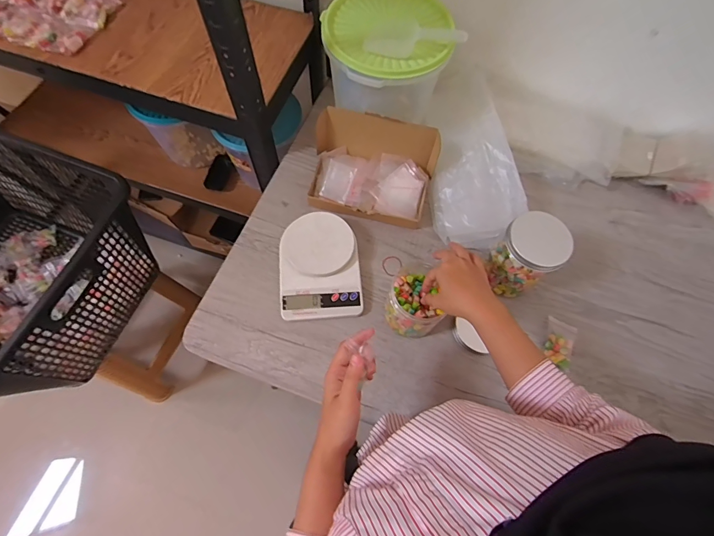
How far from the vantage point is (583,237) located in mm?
671

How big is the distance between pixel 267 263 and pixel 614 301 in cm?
59.0

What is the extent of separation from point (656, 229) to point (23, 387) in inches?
44.85

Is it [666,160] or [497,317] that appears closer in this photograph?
[497,317]

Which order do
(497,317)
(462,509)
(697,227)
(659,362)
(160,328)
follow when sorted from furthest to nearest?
(160,328), (697,227), (659,362), (497,317), (462,509)

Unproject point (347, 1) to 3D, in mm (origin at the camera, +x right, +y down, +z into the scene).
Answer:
(-16, -442, 624)

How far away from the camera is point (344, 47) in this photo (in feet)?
1.891

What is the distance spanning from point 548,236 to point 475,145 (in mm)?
241

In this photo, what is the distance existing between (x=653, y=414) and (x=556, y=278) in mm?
237

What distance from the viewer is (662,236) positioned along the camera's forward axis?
26.91 inches

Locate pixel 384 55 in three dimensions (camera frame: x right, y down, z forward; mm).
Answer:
(43, -330, 582)

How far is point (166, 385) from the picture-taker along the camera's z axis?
4.221 ft

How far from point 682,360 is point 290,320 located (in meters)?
0.619

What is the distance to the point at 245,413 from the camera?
1771mm

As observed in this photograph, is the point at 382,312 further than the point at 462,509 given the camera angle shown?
Yes

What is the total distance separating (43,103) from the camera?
1132mm

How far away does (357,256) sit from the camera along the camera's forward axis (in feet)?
2.042

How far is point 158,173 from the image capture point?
1.044 metres

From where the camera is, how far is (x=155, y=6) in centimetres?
77.3

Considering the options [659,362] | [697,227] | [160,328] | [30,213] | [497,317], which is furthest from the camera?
[160,328]

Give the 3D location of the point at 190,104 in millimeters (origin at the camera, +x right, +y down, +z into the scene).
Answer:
(-295, -289, 665)

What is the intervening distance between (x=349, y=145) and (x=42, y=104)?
3.454 feet

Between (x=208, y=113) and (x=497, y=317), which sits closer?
(x=497, y=317)
